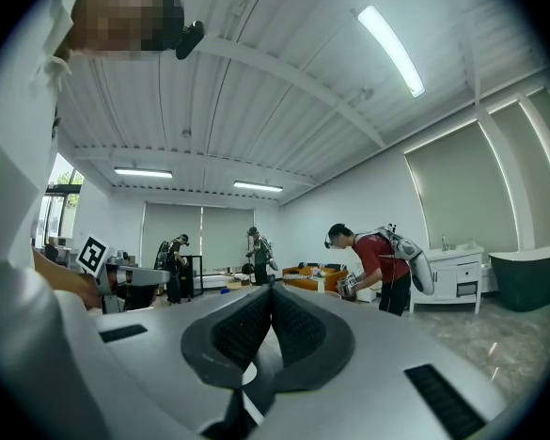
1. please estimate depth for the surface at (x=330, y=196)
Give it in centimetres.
Roughly 340.2 cm.
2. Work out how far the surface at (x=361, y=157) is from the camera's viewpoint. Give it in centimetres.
About 244.8 cm from the camera.
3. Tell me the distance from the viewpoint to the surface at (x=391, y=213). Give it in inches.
I'd say 85.7 in.
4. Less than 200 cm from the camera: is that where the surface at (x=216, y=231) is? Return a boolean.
false
